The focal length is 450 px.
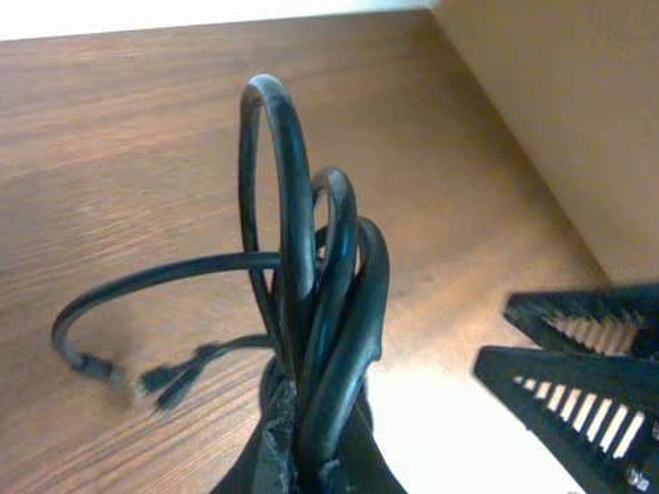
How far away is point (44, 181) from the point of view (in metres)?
0.396

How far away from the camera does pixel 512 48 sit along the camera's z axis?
773mm

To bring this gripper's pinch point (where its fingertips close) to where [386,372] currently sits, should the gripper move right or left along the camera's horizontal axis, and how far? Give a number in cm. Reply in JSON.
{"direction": "right", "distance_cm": 6.5}

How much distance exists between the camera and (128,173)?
43.7cm

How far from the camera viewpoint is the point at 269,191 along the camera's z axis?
1.670 ft

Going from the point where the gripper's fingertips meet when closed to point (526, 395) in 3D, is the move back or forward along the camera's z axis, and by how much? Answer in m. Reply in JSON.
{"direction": "forward", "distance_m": 0.077}

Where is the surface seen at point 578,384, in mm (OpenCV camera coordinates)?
(87, 48, 156)

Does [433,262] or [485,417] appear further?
[433,262]

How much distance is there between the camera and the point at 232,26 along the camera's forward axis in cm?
58.0

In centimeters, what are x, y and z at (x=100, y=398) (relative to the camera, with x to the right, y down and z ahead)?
(-18.5, 12.3, 35.4)

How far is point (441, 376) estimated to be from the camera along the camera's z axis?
0.525m

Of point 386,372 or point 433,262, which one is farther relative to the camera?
point 433,262

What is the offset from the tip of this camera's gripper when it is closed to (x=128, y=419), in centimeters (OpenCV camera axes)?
(-16.1, 10.6, 26.2)

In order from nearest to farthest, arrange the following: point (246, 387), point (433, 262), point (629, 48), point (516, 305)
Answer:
1. point (516, 305)
2. point (246, 387)
3. point (433, 262)
4. point (629, 48)

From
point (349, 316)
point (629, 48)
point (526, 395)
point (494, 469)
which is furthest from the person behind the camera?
point (629, 48)

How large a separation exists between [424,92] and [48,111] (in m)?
0.539

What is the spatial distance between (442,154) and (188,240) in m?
0.422

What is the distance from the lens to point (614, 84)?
0.688 meters

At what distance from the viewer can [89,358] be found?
14.21 inches

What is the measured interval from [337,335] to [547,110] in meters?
0.822

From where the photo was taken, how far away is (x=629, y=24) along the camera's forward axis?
0.650 meters

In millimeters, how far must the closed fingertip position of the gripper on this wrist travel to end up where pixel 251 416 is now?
339

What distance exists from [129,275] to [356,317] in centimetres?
36.3

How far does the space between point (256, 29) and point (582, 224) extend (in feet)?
2.069

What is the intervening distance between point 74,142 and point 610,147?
760 mm

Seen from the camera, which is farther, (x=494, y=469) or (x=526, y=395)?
(x=494, y=469)

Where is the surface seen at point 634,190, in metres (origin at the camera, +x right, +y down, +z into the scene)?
(0.488, -0.091, 0.714)
